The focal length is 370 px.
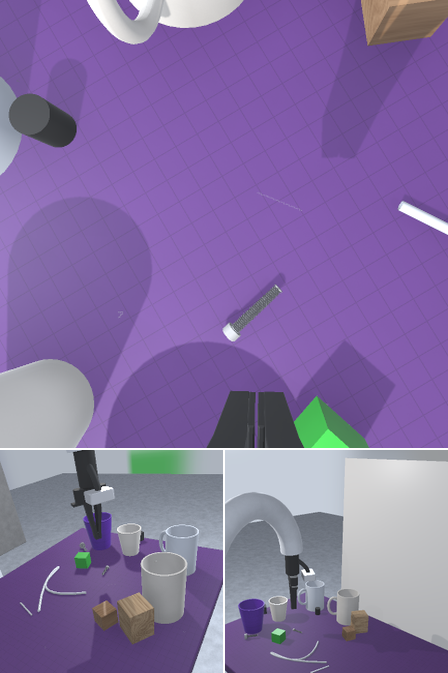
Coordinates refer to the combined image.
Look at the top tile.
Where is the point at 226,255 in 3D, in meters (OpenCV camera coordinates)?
(0.002, 0.017, 0.206)

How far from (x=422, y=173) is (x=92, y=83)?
0.19 m

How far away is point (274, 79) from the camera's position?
20.6 centimetres

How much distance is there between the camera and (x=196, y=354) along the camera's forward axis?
206mm

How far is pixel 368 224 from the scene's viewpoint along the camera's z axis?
0.650 ft

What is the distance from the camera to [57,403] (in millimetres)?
175

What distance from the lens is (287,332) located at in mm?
201

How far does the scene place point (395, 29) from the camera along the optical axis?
0.19 metres

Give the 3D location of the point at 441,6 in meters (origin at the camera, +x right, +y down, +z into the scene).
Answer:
(0.106, -0.105, 0.169)

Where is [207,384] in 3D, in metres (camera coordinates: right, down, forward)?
(-0.008, 0.089, 0.205)

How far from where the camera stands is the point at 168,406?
207mm

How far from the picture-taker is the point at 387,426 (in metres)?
0.19

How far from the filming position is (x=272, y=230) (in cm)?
20.4

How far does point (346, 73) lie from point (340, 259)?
105mm
